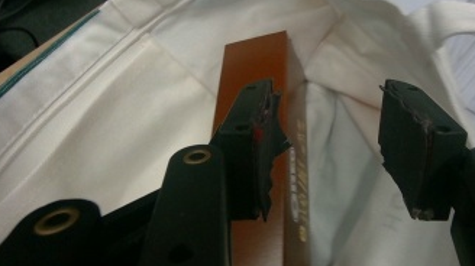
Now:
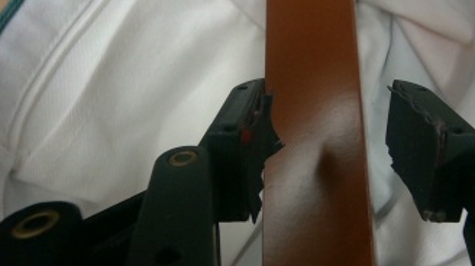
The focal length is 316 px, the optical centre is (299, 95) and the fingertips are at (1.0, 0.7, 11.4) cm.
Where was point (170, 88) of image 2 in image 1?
[135, 156]
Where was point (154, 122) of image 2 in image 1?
[119, 185]
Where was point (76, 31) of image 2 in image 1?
[58, 104]
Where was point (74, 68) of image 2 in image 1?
[50, 135]
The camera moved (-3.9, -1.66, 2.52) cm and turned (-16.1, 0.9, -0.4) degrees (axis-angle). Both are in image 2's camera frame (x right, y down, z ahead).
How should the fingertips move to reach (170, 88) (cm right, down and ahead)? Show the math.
Match in image 1: (135, 156)
Lens distortion: small
Corrected for the turn = (135, 156) rotated by (16.1, -0.9, 0.4) degrees = (131, 65)
Shift in x = 131 - 170 = -39 px
Pixels from centre = 131 - 299 = -168 px
Depth = (focal length * move right - pixels from centre * move ahead) / shift = (316 * (-3.9) - (-168) * 2.52) / (-39) = (-1232.4 - (-423.36)) / (-39) = -809.04 / (-39) = 20.7 cm
Right of the camera: about -8.6 cm
Down from the camera: about -0.5 cm
From the fingertips = (right, down, depth) - fingertips = (-8.6, -0.5, 20.7) - (1.0, 0.7, 11.4) = (-9.6, -1.2, 9.3) cm
Is that point where the fingertips would close? no
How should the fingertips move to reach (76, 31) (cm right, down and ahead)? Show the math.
Match in image 1: (58, 104)
Lens distortion: small
Corrected for the turn = (58, 104) rotated by (16.1, -0.9, 0.4) degrees = (42, 11)
Shift in x = 42 - 76 = -34 px
Pixels from centre = 42 - 299 = -257 px
Depth = (focal length * move right - pixels from centre * move ahead) / shift = (316 * (-3.9) - (-257) * 2.52) / (-34) = (-1232.4 - (-647.64)) / (-34) = -584.76 / (-34) = 17.2 cm
Right of the camera: about -12.4 cm
Down from the camera: about -3.6 cm
From the fingertips = (right, down, depth) - fingertips = (-12.4, -3.6, 17.2) - (1.0, 0.7, 11.4) = (-13.4, -4.3, 5.8) cm
Is that point where the fingertips would close? no
